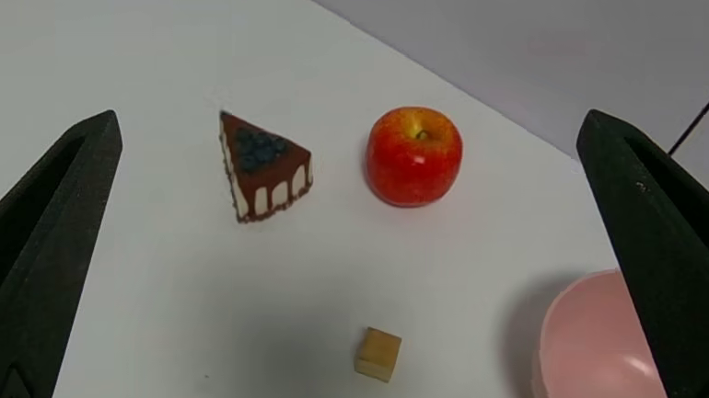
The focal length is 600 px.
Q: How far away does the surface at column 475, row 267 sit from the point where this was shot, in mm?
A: 490 millimetres
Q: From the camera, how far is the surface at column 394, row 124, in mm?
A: 476 millimetres
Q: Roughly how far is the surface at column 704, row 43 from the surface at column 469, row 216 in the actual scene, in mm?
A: 213 millimetres
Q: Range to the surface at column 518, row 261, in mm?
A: 499 millimetres
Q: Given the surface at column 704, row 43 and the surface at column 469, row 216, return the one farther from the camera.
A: the surface at column 469, row 216
